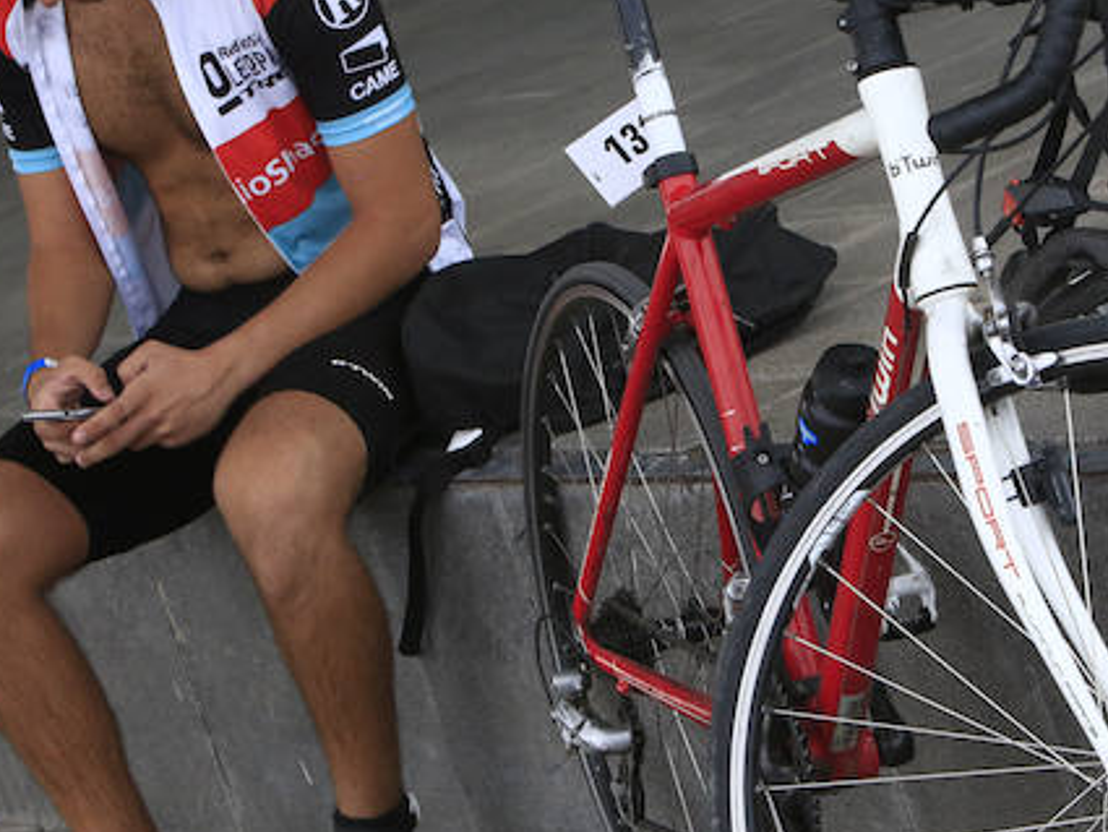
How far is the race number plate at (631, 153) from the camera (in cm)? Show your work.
Edges: (588, 183), (673, 116)
Real size ≈ 12.2 cm
Apparent size = √((673 - 588)² + (183 - 116)²) = 108 px
Focal length ≈ 3010 px
Depth = focal length · real size / apparent size = 3010 · 12.2 / 108 = 340.0 cm
